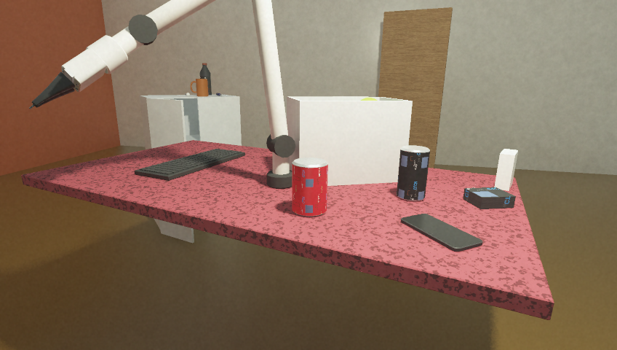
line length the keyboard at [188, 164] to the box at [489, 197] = 81.6 centimetres
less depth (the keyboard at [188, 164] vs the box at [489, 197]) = the box
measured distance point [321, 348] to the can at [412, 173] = 80.4 centimetres
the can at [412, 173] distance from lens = 78.9 centimetres
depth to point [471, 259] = 55.4 centimetres
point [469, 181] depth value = 97.6 centimetres
